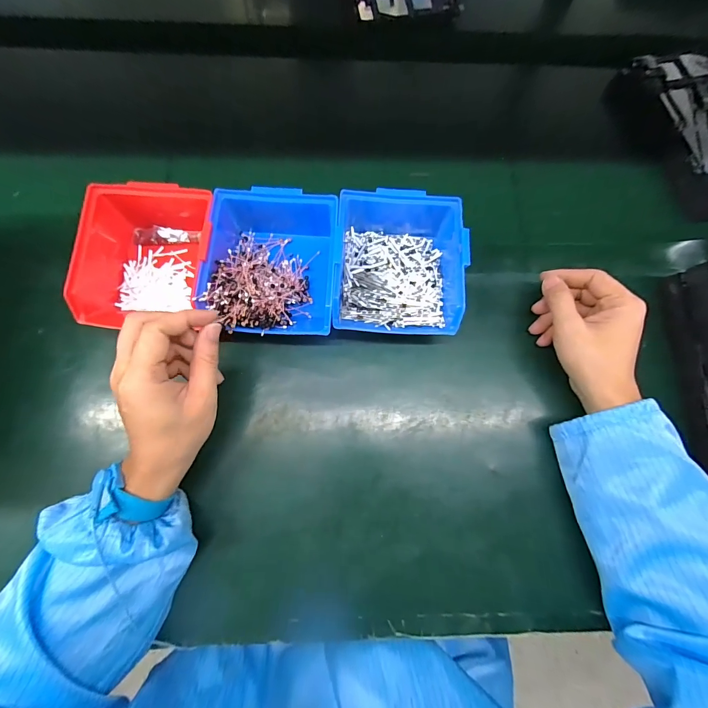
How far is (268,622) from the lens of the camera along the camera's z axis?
0.998 feet

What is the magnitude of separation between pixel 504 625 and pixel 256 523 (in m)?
0.244

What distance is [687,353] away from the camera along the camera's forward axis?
14.19 inches

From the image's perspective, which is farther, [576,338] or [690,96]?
[690,96]

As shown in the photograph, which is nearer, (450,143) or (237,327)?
(237,327)

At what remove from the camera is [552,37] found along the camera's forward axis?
711mm

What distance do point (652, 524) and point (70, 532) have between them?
451 millimetres

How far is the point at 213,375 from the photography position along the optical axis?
28.2 centimetres

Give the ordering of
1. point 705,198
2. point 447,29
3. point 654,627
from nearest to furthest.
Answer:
1. point 654,627
2. point 705,198
3. point 447,29

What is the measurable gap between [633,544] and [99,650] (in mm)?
427

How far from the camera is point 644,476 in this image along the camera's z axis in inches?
11.15

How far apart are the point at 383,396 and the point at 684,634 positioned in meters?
0.292

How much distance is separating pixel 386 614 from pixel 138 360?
0.302 m

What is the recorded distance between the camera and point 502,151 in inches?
32.82

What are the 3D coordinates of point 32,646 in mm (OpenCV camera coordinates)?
(-219, 199, 235)

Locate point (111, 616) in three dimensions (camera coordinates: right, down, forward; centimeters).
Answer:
(-18.6, 20.1, 26.5)

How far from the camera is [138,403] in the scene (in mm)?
247

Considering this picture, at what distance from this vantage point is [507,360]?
37.5 centimetres

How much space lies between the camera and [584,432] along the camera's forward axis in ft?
1.017

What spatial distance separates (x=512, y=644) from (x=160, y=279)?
46.17 inches

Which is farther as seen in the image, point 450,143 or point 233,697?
point 450,143

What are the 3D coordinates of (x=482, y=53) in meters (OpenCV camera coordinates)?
(0.291, -0.680, 0.780)

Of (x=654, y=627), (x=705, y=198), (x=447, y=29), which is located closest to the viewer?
(x=654, y=627)
